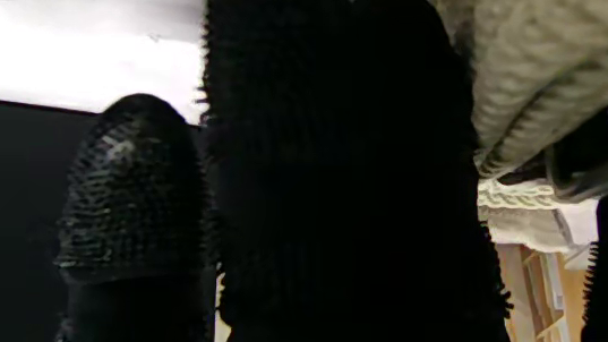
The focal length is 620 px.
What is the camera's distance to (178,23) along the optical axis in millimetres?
131

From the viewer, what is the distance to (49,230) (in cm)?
18.0

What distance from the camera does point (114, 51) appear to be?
0.145 metres

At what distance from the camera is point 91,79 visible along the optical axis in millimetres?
164

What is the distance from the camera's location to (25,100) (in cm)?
18.0

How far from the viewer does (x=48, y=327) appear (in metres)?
0.177

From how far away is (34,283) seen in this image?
0.177 m

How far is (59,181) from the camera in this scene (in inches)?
7.19
